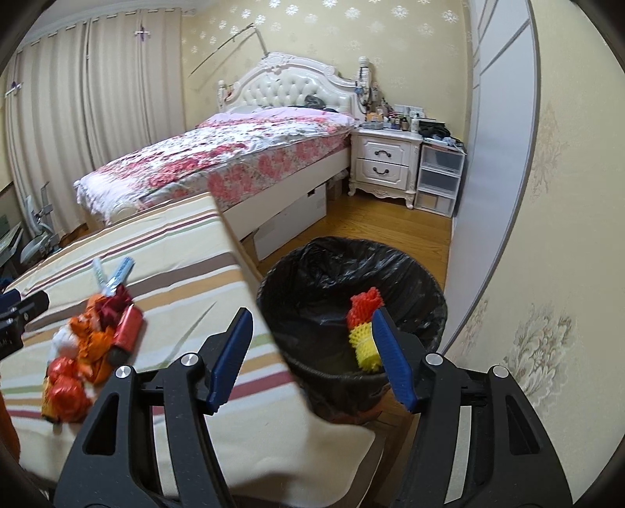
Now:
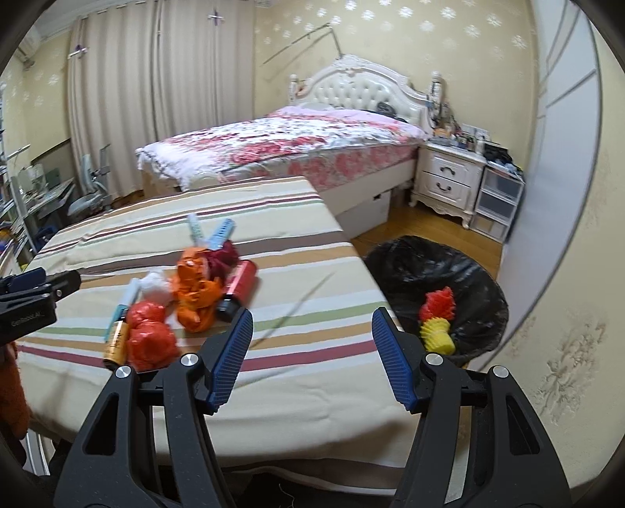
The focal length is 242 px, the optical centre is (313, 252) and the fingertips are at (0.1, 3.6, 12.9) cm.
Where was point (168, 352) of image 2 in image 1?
[78, 405]
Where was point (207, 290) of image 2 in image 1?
[93, 344]
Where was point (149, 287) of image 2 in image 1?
[60, 344]
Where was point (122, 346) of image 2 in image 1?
[50, 401]
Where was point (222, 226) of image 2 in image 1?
[121, 266]
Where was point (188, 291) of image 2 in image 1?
[83, 346]
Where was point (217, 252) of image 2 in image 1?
[109, 299]
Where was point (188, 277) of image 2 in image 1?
[80, 332]
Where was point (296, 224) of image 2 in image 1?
[187, 252]
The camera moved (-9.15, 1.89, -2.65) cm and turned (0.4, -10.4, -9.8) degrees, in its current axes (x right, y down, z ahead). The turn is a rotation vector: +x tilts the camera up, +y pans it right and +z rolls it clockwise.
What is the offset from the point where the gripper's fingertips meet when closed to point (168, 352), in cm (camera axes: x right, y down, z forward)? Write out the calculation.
In image 1: (78, 405)
Lens distortion: too large to triangulate
Depth ≈ 16.2 cm
Right of the camera ≈ -12.0 cm
Down from the camera ≈ 8.4 cm
Offset = (right, down, depth) - fingertips = (-12.0, 8.4, 16.2) - (0.1, 3.6, 12.9) = (-12.1, 4.8, 3.3) cm
Between the fingers? no
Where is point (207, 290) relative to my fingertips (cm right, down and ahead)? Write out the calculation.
In image 1: (93, 344)
Lens distortion: too large to triangulate
Depth ≈ 20.5 cm
Right of the camera ≈ -9.7 cm
Down from the camera ≈ 3.5 cm
Offset = (right, down, depth) - fingertips = (-9.7, 3.5, 20.5) - (0.1, 3.6, 12.9) = (-9.8, -0.1, 7.6) cm
Between the fingers? no
